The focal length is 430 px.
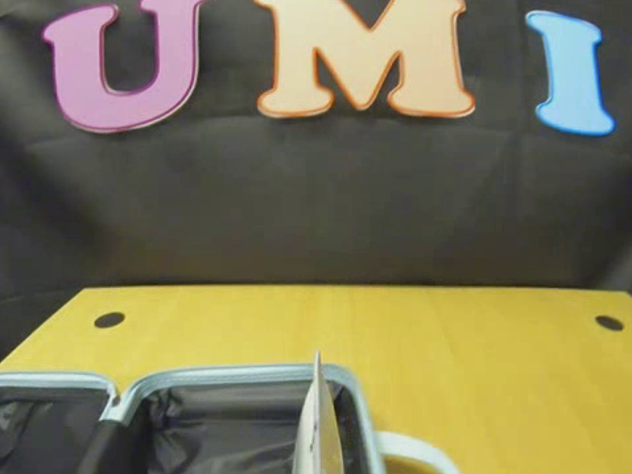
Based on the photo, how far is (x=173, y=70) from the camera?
611mm

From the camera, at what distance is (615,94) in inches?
24.08

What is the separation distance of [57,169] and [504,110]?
30.95 inches

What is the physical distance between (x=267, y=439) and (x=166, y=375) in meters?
0.126

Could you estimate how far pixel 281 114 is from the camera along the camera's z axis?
0.648 meters

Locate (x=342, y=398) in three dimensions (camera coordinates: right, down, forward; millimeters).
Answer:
(26, 175, 378)

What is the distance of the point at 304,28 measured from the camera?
59.8cm

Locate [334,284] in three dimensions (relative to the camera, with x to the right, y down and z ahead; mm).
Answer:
(34, 99, 772)

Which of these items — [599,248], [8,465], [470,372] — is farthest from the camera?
[599,248]

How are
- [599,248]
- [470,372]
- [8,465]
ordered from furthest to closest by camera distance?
[599,248] → [470,372] → [8,465]

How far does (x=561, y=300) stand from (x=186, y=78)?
78.8 centimetres

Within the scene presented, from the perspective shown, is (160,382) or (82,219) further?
(82,219)

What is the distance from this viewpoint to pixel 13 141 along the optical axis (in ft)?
2.147

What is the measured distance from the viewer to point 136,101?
631 millimetres

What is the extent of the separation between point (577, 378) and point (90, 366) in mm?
692

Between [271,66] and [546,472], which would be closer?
[546,472]

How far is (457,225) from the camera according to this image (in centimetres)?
71.0

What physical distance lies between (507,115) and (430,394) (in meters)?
0.521

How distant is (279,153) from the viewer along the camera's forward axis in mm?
674

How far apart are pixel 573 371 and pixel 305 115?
0.582 meters

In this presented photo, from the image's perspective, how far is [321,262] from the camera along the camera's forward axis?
0.755 m

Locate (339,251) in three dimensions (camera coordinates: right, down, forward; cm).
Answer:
(4.1, 2.8, 74.2)

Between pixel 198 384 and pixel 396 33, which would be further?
pixel 396 33
